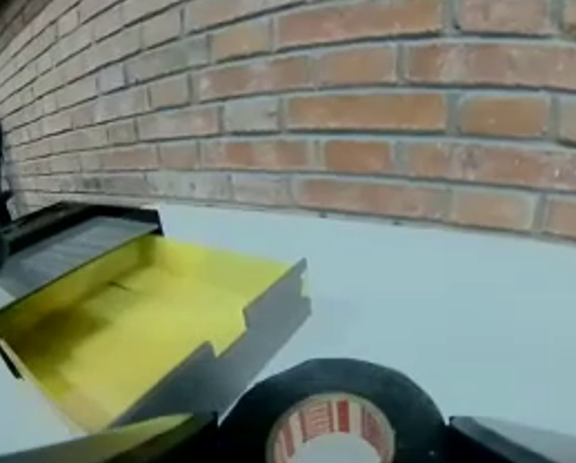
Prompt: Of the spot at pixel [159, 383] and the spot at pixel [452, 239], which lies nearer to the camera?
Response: spot at pixel [159, 383]

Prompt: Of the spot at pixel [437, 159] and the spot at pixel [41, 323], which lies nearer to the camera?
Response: spot at pixel [41, 323]

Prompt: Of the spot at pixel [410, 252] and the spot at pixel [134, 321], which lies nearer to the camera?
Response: spot at pixel [134, 321]

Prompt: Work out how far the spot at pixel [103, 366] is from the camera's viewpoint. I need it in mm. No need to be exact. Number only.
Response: 238

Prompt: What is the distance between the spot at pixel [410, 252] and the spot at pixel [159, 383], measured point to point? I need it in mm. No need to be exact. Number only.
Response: 293

